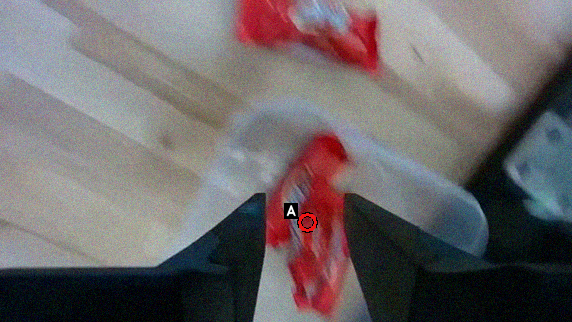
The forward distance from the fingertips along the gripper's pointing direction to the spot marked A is 0.068 m.
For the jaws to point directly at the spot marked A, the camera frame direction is down.
